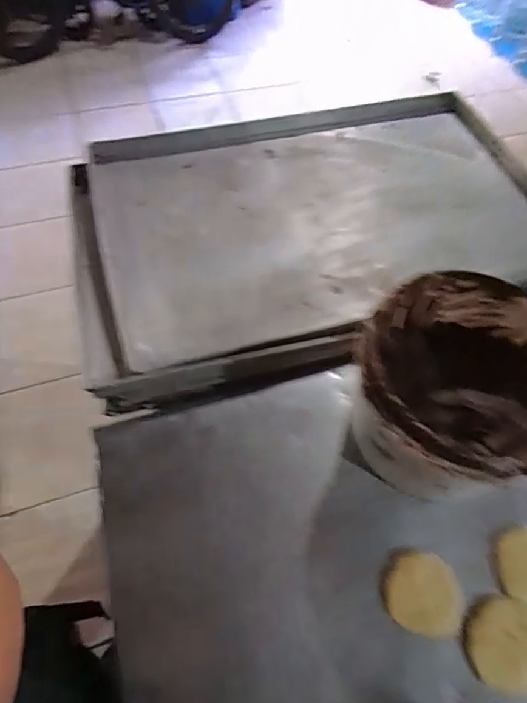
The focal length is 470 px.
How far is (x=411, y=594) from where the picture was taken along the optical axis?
0.481 m

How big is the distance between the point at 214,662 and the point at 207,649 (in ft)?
0.040

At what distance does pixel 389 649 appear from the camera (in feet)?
1.516

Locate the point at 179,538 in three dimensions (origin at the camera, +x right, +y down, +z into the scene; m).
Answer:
(-0.092, 0.204, 0.519)

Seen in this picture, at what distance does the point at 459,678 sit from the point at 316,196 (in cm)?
64.7

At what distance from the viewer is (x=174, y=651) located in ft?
1.524

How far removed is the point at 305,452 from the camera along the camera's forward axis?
0.566 metres

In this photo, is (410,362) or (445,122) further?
(445,122)

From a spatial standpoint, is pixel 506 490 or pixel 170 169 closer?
pixel 506 490

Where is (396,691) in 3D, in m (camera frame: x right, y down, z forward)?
(0.125, 0.320, 0.444)

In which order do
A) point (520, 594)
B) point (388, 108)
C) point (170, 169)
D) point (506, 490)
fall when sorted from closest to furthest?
point (520, 594) < point (506, 490) < point (170, 169) < point (388, 108)

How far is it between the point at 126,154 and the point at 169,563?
25.25 inches

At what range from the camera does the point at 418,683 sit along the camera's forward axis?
445mm

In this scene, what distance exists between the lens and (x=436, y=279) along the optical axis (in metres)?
0.512

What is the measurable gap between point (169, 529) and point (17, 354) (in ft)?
4.411

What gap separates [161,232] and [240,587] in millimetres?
515

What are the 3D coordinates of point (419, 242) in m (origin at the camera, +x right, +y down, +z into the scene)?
(0.243, -0.170, 0.720)

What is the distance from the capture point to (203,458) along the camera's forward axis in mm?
560

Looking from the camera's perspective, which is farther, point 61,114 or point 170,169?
point 61,114

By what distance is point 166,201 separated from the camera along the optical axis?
29.94 inches

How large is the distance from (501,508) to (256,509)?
27.9cm

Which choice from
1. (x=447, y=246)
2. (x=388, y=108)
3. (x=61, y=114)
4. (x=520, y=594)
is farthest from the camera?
(x=61, y=114)

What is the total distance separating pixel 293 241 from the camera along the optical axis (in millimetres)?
723
